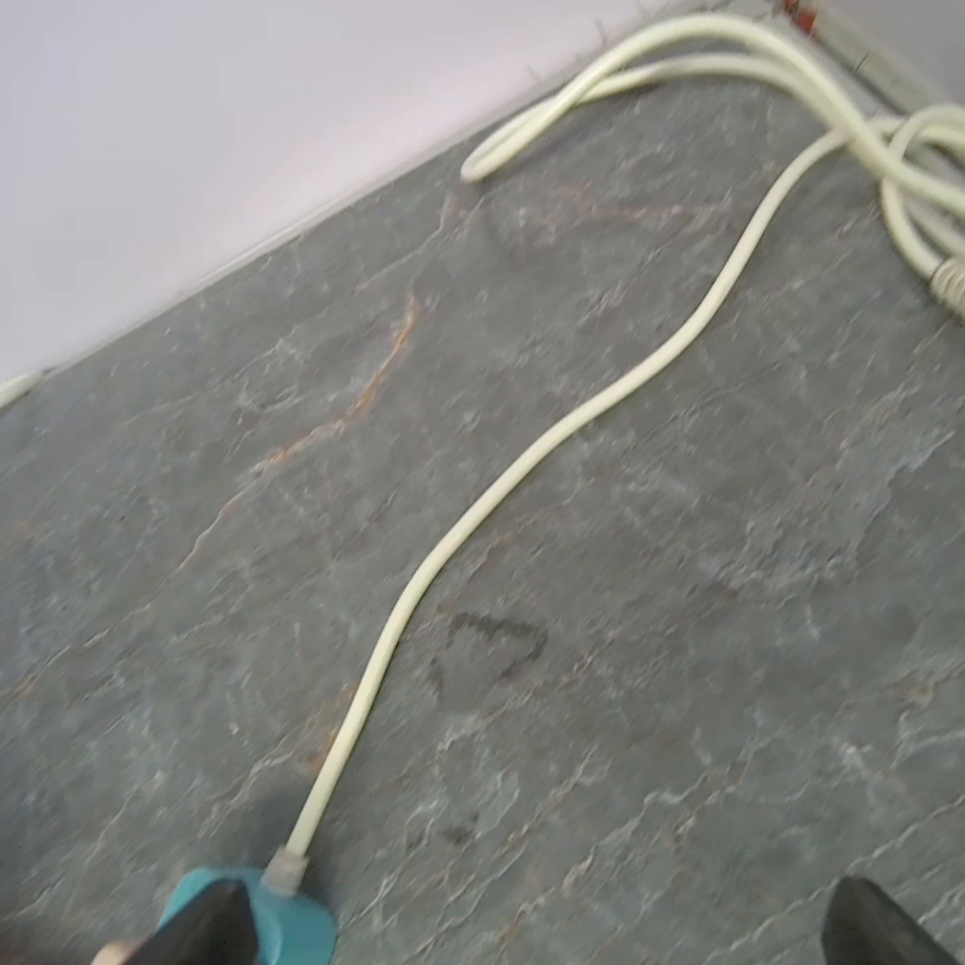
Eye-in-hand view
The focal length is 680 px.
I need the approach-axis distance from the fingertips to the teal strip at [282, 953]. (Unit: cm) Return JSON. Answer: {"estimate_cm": 7.2}
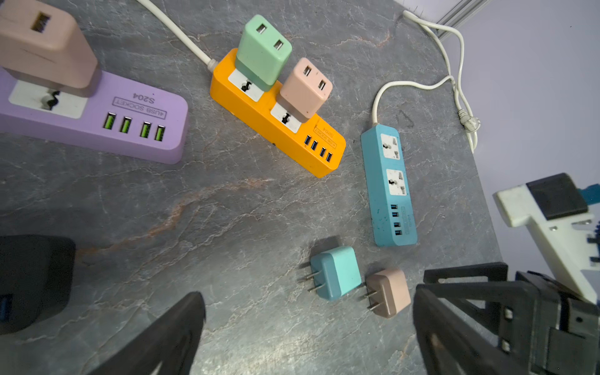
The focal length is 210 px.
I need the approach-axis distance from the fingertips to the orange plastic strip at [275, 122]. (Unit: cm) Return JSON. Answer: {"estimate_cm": 16.4}
